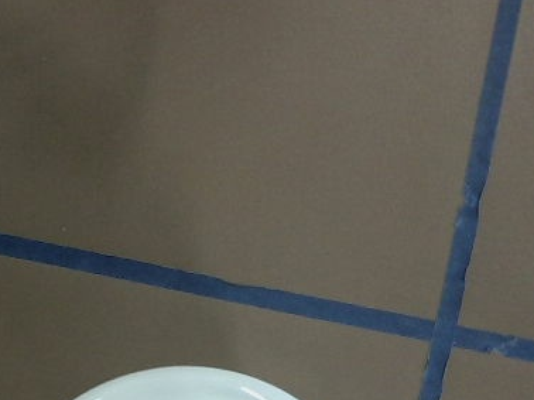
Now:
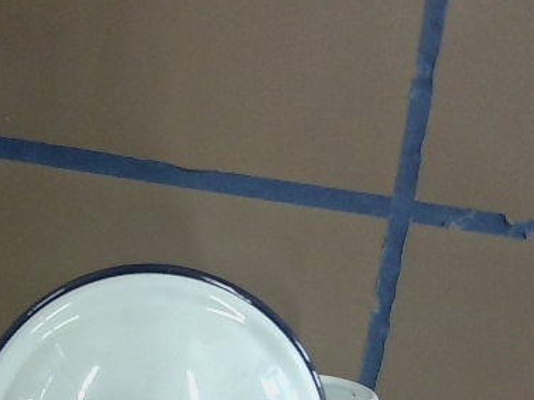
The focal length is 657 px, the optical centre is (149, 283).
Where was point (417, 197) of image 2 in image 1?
[460, 322]
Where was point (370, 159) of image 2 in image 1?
[414, 282]
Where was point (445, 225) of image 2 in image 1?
[488, 351]
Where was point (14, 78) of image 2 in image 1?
[72, 190]
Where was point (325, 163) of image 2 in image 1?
[369, 284]
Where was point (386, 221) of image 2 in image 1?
[428, 343]
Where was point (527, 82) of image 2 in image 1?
out of view
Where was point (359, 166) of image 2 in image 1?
[403, 289]
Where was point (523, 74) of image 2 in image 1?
out of view
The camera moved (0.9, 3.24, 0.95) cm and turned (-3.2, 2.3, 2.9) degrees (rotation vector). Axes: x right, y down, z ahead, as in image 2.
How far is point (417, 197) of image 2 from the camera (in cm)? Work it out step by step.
Match in image 1: (460, 322)
Lens distortion: small
Without the rotation = (460, 322) rotated by (3.2, -2.3, -2.9) degrees = (429, 270)
Parallax in y = 270 − 197 = 73 px
Pixels from centre = 270 − 283 = -13 px
Depth = (focal length × move down − pixels from centre × move ahead) / parallax = (657 × 3.24 − (-13) × 0.95) / 73 = (2128.68 − (-12.35)) / 73 = 2141.03 / 73 = 29.3 cm
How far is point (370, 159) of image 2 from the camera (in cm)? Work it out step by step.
Match in image 1: (414, 282)
Lens distortion: small
Without the rotation = (414, 282) rotated by (3.2, -2.3, -2.9) degrees = (383, 233)
Parallax in y = 233 − 159 = 74 px
Pixels from centre = 233 − 283 = -50 px
Depth = (focal length × move down − pixels from centre × move ahead) / parallax = (657 × 3.24 − (-50) × 0.95) / 74 = (2128.68 − (-47.5)) / 74 = 2176.18 / 74 = 29.4 cm
